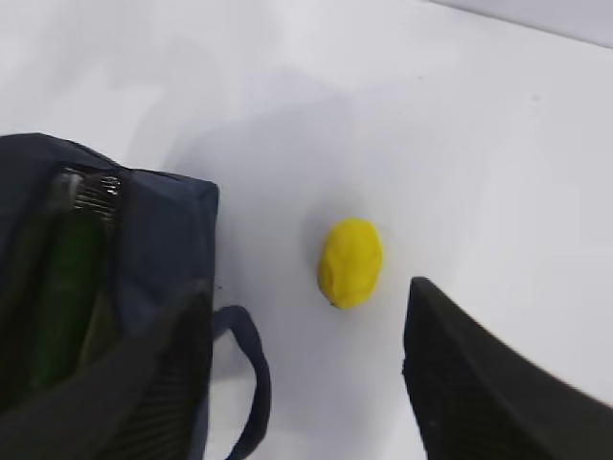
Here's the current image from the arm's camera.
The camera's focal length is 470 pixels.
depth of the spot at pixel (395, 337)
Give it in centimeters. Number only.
38.6
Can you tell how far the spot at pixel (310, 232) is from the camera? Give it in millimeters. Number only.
422
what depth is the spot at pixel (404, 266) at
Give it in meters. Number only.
0.394
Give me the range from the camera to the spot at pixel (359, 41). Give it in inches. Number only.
17.5
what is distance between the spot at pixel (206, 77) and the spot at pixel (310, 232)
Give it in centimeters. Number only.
20.1
